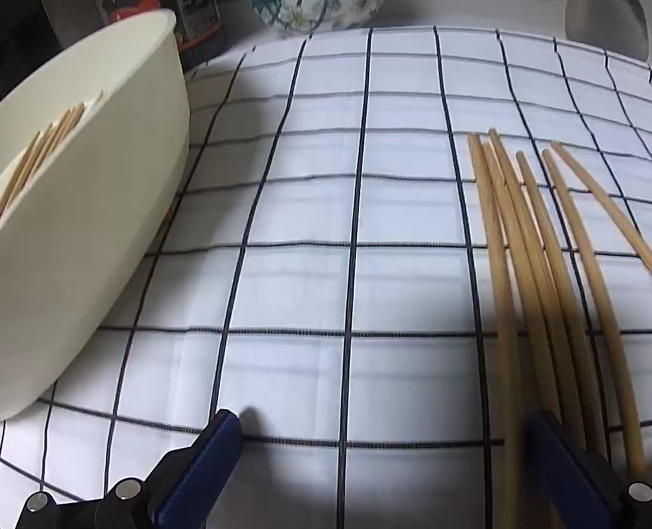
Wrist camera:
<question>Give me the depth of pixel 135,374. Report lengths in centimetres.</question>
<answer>13 cm</answer>
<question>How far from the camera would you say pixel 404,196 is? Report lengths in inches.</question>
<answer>6 in</answer>
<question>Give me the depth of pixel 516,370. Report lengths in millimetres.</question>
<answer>111 mm</answer>
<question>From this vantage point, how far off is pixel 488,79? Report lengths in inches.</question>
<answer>8 in</answer>
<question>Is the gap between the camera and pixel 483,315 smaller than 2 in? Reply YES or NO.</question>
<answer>NO</answer>
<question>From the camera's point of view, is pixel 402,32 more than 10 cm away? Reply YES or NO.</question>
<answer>YES</answer>
